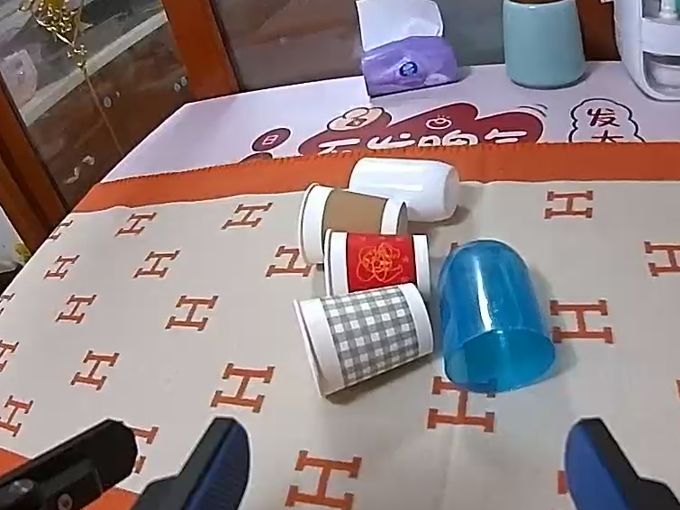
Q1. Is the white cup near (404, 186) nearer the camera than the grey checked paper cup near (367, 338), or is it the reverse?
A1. the grey checked paper cup

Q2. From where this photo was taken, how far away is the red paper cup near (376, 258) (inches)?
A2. 16.3 in

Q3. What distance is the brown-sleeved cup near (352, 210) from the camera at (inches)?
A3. 18.3 in

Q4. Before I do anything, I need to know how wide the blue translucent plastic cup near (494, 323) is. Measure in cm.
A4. 6.9 cm

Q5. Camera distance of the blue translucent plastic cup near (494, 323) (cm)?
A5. 34.1 cm

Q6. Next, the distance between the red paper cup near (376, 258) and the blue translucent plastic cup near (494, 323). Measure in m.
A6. 0.115 m

